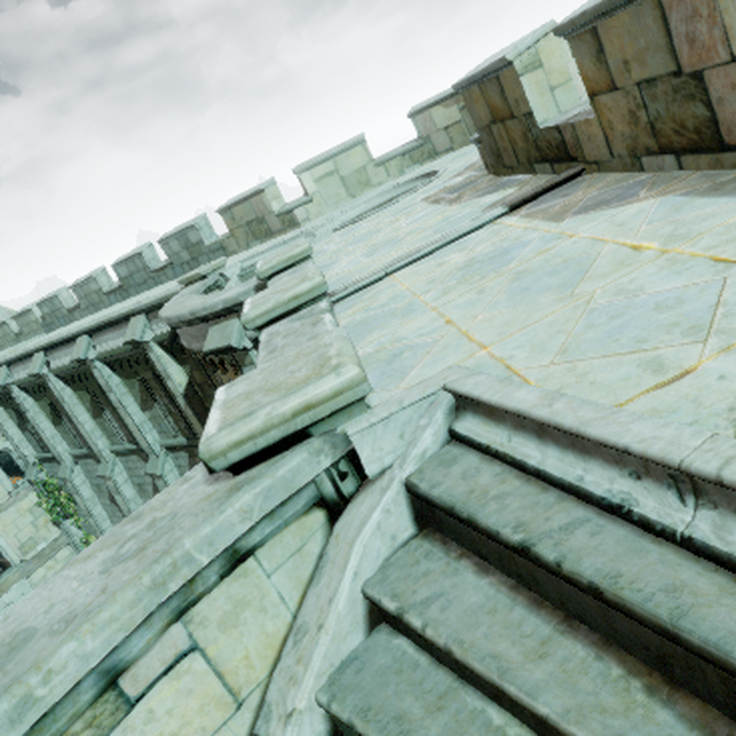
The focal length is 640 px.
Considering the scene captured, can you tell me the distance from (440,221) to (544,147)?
1.58 m

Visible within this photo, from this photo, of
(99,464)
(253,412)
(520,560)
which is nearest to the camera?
(520,560)

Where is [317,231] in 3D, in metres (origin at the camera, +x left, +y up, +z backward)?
(1.17, 3.27, -15.13)

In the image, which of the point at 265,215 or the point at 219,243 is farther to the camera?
the point at 219,243

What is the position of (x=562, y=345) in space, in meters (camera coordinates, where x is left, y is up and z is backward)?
(-0.99, 0.12, -3.23)

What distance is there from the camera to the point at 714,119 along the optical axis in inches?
173

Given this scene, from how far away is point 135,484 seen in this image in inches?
969

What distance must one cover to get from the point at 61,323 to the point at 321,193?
17120 mm

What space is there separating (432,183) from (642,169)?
7436 mm

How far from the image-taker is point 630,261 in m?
3.82

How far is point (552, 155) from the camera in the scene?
7.27 m

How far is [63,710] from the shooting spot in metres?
2.68

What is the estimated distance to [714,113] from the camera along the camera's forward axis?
435 cm

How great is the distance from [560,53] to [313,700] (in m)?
6.93

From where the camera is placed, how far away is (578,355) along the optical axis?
3.05 meters

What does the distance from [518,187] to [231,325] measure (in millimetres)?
5213

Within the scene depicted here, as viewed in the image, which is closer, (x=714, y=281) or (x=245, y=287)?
(x=714, y=281)

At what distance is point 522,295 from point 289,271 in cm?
568

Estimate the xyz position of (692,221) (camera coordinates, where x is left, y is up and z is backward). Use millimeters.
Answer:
(-2041, 925, -3929)

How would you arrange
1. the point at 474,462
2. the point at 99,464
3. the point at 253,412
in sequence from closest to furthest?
the point at 474,462, the point at 253,412, the point at 99,464

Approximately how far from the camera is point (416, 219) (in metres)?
9.34

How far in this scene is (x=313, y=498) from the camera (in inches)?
132

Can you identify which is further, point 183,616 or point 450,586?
point 183,616
